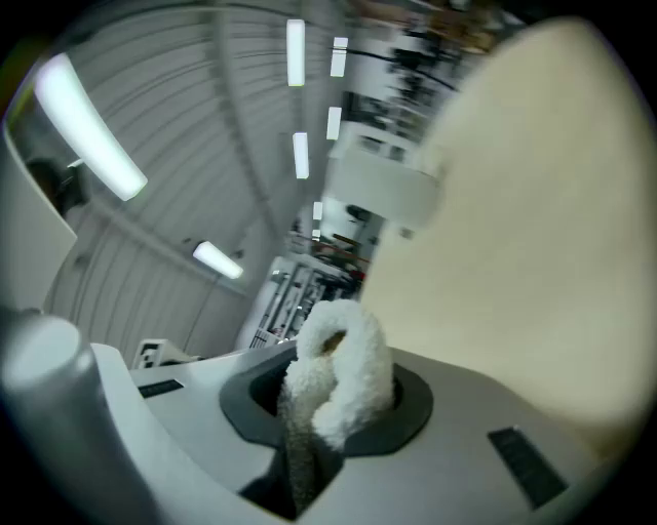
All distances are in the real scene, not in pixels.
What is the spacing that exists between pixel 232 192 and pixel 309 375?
9.413ft

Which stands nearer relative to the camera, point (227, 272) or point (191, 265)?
point (191, 265)

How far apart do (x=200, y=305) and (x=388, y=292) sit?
2973 mm

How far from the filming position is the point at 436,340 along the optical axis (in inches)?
7.32

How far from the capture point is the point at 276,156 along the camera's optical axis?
2.707 m

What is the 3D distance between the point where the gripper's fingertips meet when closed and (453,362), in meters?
0.173

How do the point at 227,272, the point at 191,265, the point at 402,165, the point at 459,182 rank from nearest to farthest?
the point at 459,182 → the point at 402,165 → the point at 191,265 → the point at 227,272

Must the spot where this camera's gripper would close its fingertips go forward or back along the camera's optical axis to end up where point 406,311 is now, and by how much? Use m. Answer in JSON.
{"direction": "forward", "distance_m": 0.202}

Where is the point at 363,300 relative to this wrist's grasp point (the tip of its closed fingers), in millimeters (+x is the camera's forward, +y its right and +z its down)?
(559, 155, 111)

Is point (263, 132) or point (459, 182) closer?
point (459, 182)

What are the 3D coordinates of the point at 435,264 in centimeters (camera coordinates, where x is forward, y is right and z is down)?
(25.9, 19.8, 0.0)

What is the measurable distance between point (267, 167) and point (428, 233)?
325.0cm

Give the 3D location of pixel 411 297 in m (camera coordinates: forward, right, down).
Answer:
(0.308, 0.174, 0.073)

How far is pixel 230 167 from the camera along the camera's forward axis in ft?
6.187

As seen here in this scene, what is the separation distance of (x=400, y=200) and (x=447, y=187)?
11.4 centimetres

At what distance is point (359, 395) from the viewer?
0.051 meters

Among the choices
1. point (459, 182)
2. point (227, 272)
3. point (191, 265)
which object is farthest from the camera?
point (227, 272)

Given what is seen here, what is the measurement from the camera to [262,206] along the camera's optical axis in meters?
3.012

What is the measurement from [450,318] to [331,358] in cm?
20.3

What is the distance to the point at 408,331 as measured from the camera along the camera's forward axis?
10.63 inches

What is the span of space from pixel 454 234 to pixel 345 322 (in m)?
0.271

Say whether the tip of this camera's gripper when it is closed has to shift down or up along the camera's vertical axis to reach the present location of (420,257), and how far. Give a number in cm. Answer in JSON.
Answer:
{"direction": "up", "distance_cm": 6.7}

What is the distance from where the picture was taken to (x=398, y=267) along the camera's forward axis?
1.422 ft

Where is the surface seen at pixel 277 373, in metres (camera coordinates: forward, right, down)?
(0.067, -0.027, 0.056)

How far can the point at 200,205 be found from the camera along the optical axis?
168.1cm

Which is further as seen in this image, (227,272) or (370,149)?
(227,272)

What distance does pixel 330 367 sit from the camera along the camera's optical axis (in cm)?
6.5
